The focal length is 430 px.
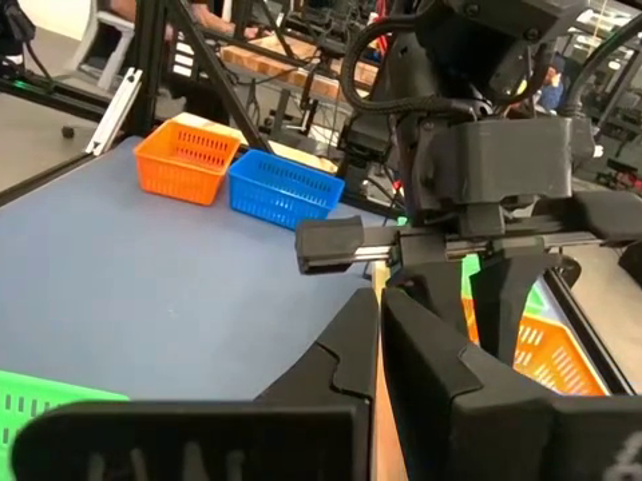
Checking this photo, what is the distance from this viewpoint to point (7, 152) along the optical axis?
74.08 inches

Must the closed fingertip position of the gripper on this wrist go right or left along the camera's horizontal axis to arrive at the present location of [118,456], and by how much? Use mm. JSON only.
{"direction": "left", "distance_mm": 35}

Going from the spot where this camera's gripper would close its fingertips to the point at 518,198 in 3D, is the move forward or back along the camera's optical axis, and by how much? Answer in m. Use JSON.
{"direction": "forward", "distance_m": 0.075}

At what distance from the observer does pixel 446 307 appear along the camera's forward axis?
0.21 meters

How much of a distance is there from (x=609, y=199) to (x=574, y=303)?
1.595 ft

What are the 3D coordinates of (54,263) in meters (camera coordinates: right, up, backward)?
(-0.246, -0.022, -0.431)

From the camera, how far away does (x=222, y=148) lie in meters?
0.70

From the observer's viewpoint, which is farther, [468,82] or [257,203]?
[257,203]

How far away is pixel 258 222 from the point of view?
2.002 feet

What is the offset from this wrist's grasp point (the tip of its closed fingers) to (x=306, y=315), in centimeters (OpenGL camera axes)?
(-3.0, -5.8, -36.2)

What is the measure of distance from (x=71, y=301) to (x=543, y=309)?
0.43m

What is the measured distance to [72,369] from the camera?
1.113 feet

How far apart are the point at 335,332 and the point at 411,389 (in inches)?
0.67

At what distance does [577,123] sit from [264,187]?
0.45m

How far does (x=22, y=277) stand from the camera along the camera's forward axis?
404mm

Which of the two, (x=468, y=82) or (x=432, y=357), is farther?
(x=468, y=82)

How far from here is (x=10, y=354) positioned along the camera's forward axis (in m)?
0.34

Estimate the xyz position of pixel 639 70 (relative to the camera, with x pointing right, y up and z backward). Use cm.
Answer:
(233.0, 124.7, -318.8)

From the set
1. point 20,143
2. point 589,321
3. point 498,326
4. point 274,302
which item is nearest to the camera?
point 498,326

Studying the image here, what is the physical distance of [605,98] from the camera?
3.27 m

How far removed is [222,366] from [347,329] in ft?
1.05

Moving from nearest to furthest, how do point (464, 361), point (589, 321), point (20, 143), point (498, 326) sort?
point (464, 361)
point (498, 326)
point (589, 321)
point (20, 143)

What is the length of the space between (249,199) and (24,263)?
263mm

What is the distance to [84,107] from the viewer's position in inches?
29.19

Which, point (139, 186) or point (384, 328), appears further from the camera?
point (139, 186)

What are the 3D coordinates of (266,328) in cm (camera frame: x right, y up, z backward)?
(-5.1, -8.3, -43.7)

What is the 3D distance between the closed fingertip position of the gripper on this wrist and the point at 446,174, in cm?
11.2
